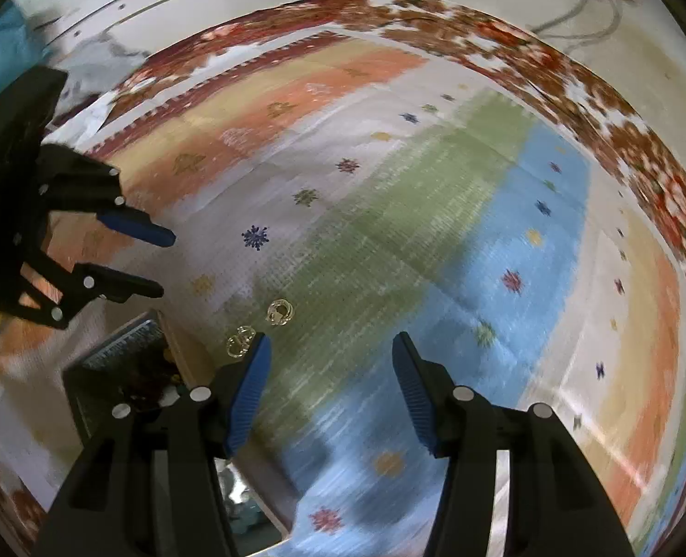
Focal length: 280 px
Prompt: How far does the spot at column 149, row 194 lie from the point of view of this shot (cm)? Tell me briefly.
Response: It's roughly 23.6 cm from the lens.

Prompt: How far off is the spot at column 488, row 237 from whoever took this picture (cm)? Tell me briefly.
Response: Roughly 23.1 cm from the viewpoint.

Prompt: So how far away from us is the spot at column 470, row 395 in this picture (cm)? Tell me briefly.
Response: Somewhere near 7.6 cm.

